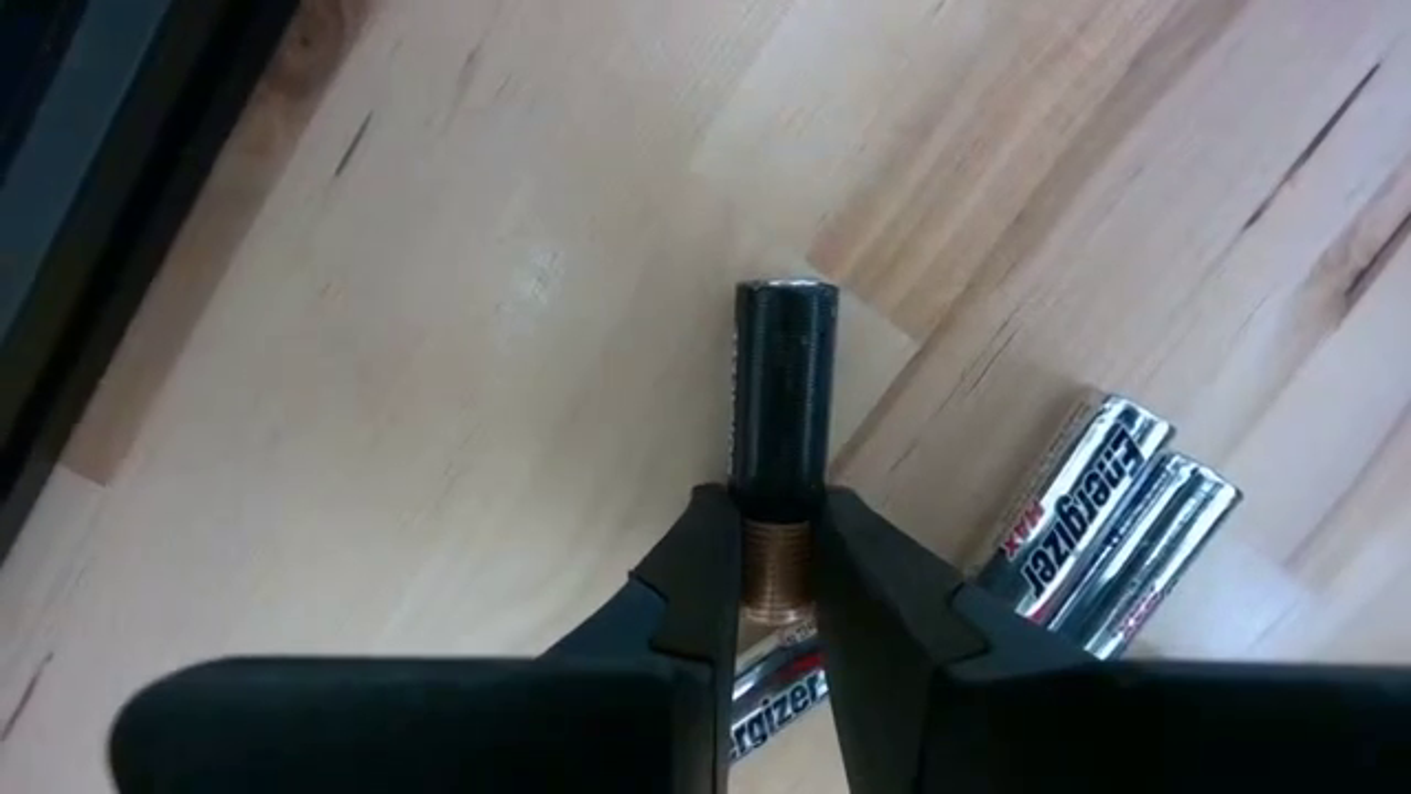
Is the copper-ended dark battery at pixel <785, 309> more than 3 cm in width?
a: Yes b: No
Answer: b
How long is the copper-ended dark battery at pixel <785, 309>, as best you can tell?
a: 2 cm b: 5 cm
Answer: b
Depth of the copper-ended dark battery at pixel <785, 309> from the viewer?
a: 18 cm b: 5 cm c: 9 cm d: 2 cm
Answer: c
